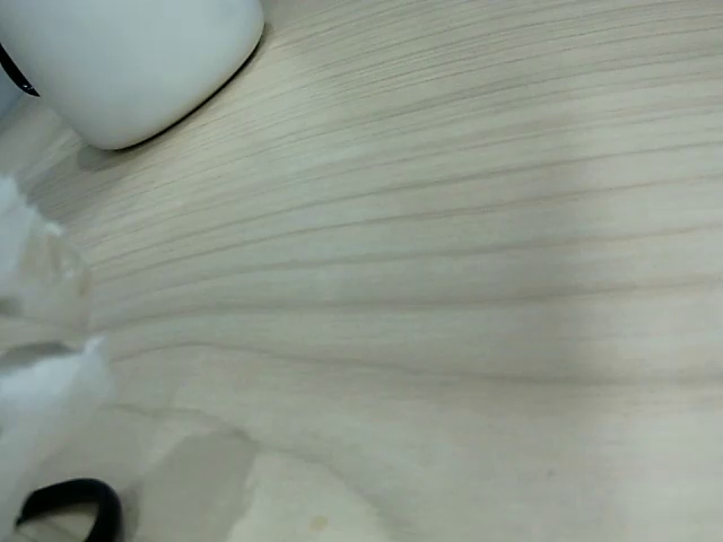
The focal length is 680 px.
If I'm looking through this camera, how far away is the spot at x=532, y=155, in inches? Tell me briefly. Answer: The depth of the spot at x=532, y=155 is 4.1 in.
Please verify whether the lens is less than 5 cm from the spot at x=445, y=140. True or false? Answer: false
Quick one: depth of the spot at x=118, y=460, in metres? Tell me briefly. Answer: The camera is separated from the spot at x=118, y=460 by 0.102 m.
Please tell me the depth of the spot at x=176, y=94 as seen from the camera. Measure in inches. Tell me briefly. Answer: The camera sees the spot at x=176, y=94 at a depth of 6.9 in.
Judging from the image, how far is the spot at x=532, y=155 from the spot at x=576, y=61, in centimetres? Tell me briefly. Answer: The estimated distance from the spot at x=576, y=61 to the spot at x=532, y=155 is 2.7 cm.
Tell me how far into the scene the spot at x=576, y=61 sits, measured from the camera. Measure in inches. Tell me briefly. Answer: The range from the camera to the spot at x=576, y=61 is 4.5 in.
